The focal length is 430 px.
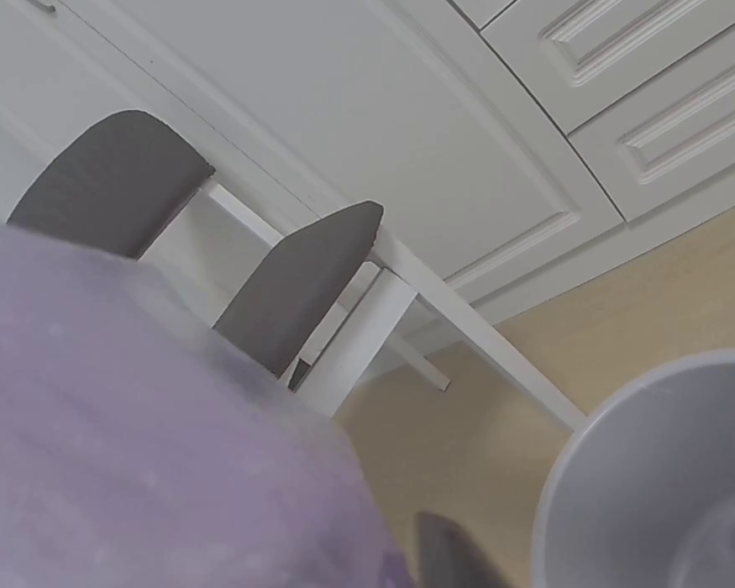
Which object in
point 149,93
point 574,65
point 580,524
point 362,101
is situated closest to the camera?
point 580,524

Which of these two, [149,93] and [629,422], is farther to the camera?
[149,93]

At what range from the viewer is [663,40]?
16.40 inches

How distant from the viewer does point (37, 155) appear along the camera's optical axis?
32.29 inches

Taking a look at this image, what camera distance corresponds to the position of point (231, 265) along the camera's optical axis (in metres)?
0.91

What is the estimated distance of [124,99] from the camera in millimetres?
672

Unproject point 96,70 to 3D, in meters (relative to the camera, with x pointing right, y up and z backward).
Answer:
(-0.477, 0.389, -0.639)

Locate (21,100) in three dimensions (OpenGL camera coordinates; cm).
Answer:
(-72.3, 40.0, -71.8)

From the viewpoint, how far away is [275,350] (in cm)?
32.9

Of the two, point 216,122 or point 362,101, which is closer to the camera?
point 362,101

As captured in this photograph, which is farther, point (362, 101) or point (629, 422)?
point (362, 101)

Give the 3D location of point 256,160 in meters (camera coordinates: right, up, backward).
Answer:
(-0.187, 0.223, -0.706)

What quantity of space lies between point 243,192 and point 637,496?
0.73m

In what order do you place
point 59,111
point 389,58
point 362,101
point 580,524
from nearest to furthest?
1. point 580,524
2. point 389,58
3. point 362,101
4. point 59,111

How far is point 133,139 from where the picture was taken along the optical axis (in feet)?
2.00

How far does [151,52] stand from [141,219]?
0.27 m

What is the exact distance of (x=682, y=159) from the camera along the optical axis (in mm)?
513

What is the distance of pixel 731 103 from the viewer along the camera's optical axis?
43.7 cm

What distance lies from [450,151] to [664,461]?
481 mm

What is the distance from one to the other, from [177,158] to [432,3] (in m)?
0.43

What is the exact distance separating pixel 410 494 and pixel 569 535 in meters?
0.49

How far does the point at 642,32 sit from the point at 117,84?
80.2cm

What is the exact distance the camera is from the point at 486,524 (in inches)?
22.42
